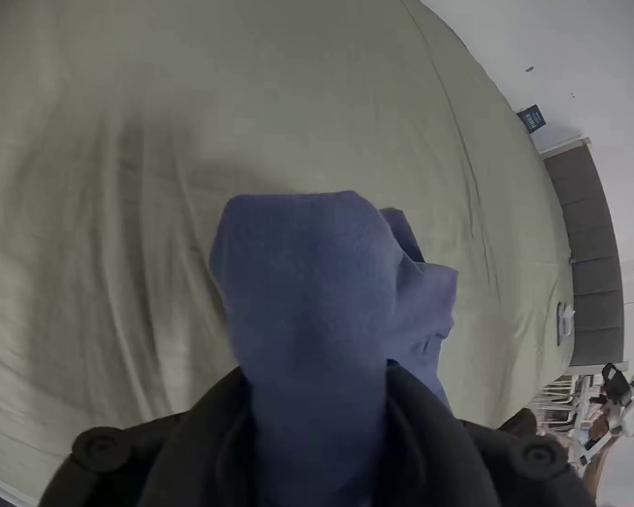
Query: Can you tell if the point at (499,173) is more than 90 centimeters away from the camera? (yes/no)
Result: No.
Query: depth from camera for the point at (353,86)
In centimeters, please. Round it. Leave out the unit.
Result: 23
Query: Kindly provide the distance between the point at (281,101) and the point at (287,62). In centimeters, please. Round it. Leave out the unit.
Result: 5
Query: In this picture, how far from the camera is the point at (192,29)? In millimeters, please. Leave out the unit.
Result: 143
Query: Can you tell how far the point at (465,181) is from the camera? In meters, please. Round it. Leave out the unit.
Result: 0.33
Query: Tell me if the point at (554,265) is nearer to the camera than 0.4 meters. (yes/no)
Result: No.
